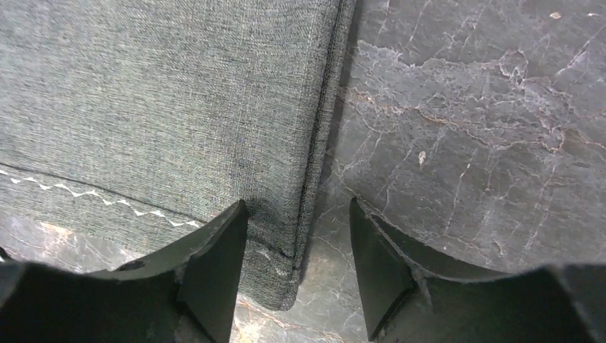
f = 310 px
Depth estimate for the spot at pixel x=455, y=81, please. Give it in inches. ~5.3 inches.
How far does the camera sit from the spot at pixel x=489, y=59? Give it in inches. ~5.1 inches.
4 inches: is the spot at pixel x=269, y=275 farther than that from the camera? Write 1 for yes and 0 for no. 1
Depth-wise, how much farther is the spot at pixel x=118, y=16 than the spot at pixel x=381, y=68? Give it in inches. ~1.0 inches.
How far back from the lens is the spot at pixel x=269, y=36? Give it in inches. ~5.6 inches.
In this picture, how far from the camera is the spot at pixel x=334, y=131? Give it in inches. ~5.9 inches.
